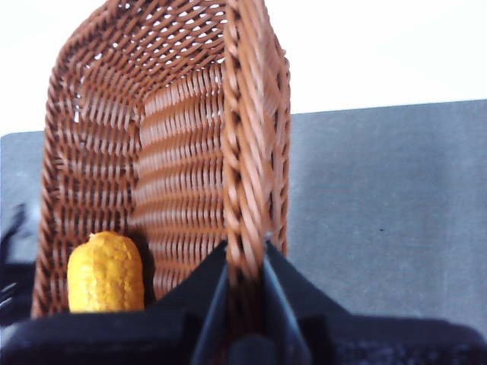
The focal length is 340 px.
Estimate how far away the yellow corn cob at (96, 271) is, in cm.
19.5
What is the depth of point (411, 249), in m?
0.514
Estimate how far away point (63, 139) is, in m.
0.240
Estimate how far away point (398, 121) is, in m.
0.666
